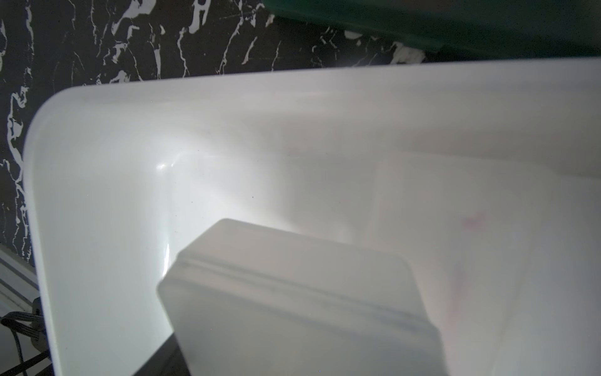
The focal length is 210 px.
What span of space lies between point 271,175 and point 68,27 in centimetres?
21.2

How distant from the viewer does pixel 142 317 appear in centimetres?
16.1

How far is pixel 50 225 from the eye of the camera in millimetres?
109

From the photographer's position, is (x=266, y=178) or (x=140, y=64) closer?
(x=266, y=178)

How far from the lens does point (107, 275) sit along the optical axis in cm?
13.6

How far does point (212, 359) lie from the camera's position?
4.6 cm

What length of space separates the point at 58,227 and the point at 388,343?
0.541 feet

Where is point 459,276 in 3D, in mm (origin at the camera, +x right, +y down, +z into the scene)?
(99, 48, 124)

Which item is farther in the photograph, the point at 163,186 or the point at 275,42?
the point at 163,186

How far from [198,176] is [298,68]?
98 mm

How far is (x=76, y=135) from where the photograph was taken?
4.24 inches

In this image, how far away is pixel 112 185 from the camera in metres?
0.133

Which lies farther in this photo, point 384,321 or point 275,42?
point 275,42

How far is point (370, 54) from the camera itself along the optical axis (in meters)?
0.124

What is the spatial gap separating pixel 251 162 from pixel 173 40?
103 millimetres

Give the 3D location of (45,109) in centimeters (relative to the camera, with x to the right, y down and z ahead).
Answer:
(-11.4, -3.5, 9.7)

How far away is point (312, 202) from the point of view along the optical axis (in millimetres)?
138

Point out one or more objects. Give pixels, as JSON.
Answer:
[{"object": "frosted white pencil case", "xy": [293, 302]}]
